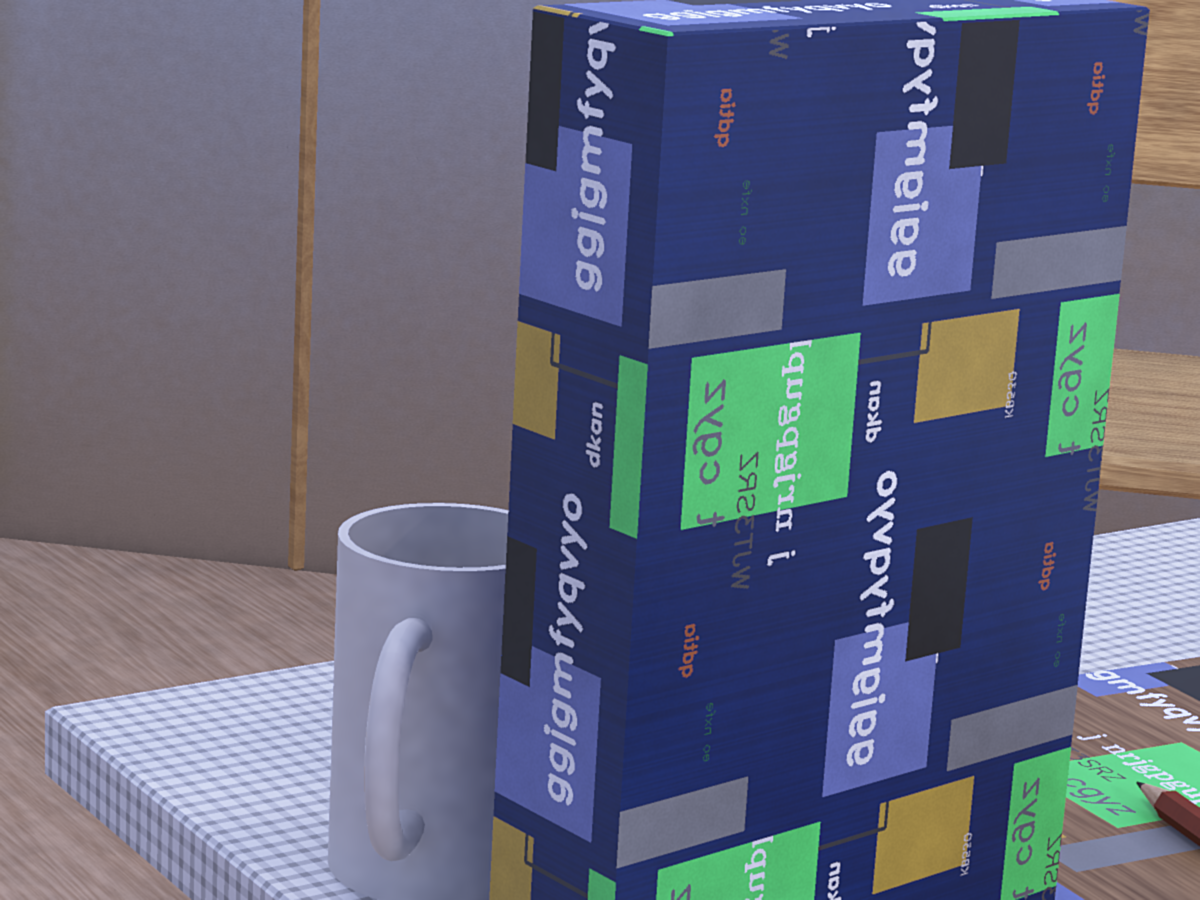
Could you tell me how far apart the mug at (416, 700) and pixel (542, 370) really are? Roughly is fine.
approximately 6 in
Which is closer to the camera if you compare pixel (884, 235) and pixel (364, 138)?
pixel (884, 235)
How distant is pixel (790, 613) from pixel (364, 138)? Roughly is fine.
approximately 101 in
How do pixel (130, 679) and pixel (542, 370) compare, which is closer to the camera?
pixel (542, 370)
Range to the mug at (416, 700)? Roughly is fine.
approximately 34 in
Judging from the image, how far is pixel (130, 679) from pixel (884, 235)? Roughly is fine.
approximately 94 in
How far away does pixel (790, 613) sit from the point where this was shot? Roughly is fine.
approximately 31 in
